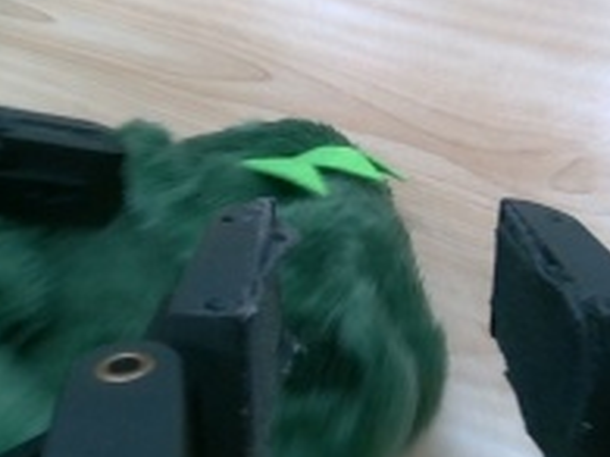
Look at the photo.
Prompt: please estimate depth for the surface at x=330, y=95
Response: The z-distance from the camera to the surface at x=330, y=95 is 22.0cm.

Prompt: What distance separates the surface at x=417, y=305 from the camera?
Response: The surface at x=417, y=305 is at a depth of 13.7cm.

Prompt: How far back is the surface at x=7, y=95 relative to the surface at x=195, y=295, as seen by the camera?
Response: The range offset of the surface at x=7, y=95 beyond the surface at x=195, y=295 is 16.5cm.

